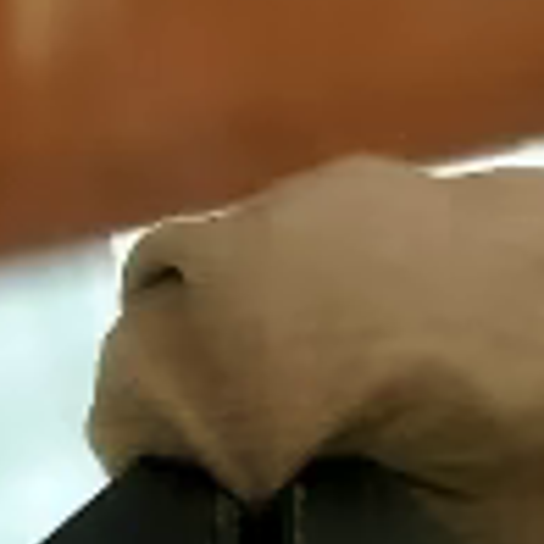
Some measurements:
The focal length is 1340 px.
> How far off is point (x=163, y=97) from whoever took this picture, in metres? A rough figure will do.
Around 0.81 metres.
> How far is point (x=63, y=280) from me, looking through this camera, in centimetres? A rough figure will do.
Around 75 centimetres.
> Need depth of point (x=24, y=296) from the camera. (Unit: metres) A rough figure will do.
Around 0.74 metres.
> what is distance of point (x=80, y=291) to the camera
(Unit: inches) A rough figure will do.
Around 29 inches.
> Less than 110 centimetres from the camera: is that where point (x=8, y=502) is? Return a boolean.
True
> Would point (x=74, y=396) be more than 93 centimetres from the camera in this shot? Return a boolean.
False
